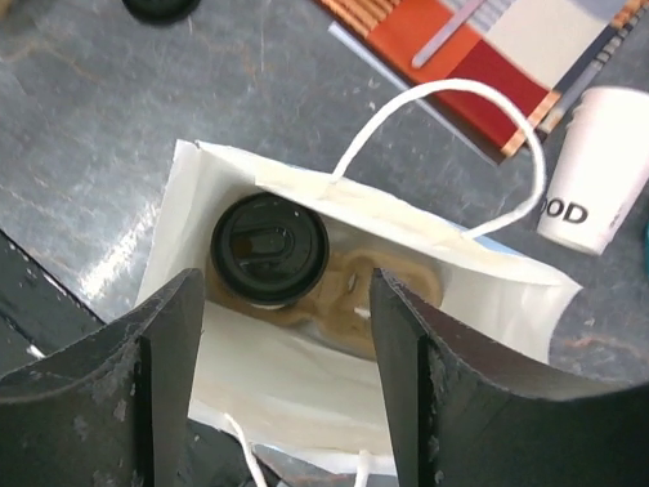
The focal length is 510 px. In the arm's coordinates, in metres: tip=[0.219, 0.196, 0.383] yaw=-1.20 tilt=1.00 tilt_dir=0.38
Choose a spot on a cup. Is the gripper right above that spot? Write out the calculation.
Cup: at (622, 128)
Spot straight below the gripper: (293, 275)
Offset right in the picture ≈ 0.295 m
Offset up in the picture ≈ 0.129 m
Picture right, in the arm's axes = (cos(yaw), sin(yaw)) = (cos(-1.20), sin(-1.20)) = (0.362, -0.932)
Picture up, in the arm's axes = (-sin(yaw), cos(yaw)) = (0.932, 0.362)
Move = offset right · picture right + offset up · picture up = 0.295 · (0.362, -0.932) + 0.129 · (0.932, 0.362) = (0.227, -0.228) m
New position = tip + move = (0.219, 0.196) + (0.227, -0.228) = (0.446, -0.032) m
Length of the move = √(0.227² + (-0.228)²) = 0.322 m
Lined up (within 0.02 m)? 0.322 ≥ 0.02, so no
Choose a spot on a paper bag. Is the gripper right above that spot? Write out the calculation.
Paper bag: at (308, 400)
Spot straight below the gripper: (293, 275)
Offset right in the picture ≈ 0.010 m
Offset up in the picture ≈ -0.082 m
Picture right, in the arm's axes = (cos(yaw), sin(yaw)) = (cos(-1.20), sin(-1.20)) = (0.362, -0.932)
Picture up, in the arm's axes = (-sin(yaw), cos(yaw)) = (0.932, 0.362)
Move = offset right · picture right + offset up · picture up = 0.010 · (0.362, -0.932) + (-0.082) · (0.932, 0.362) = (-0.073, -0.039) m
New position = tip + move = (0.219, 0.196) + (-0.073, -0.039) = (0.146, 0.157) m
Length of the move = √((-0.073)² + (-0.039)²) = 0.083 m
Lined up (within 0.02 m)? 0.083 ≥ 0.02, so no
